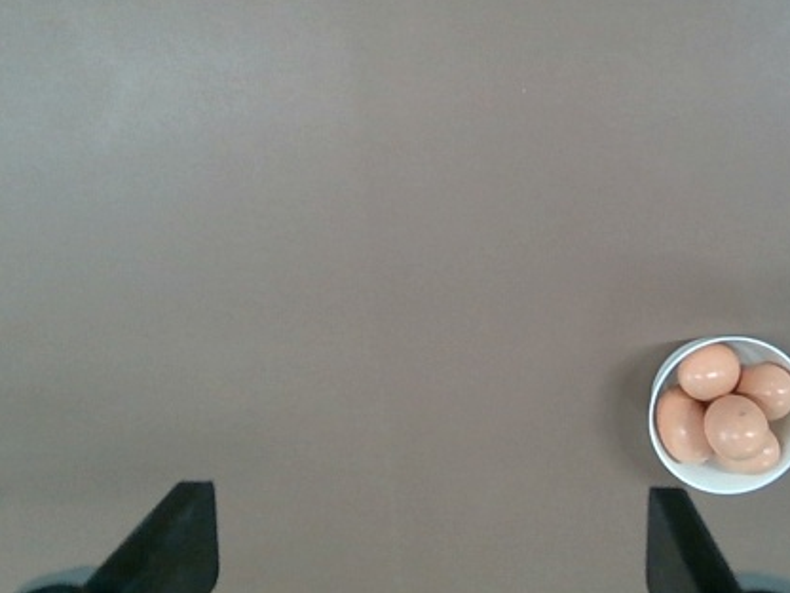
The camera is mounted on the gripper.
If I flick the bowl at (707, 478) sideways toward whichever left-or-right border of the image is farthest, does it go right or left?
left
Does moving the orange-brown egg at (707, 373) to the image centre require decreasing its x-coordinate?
yes
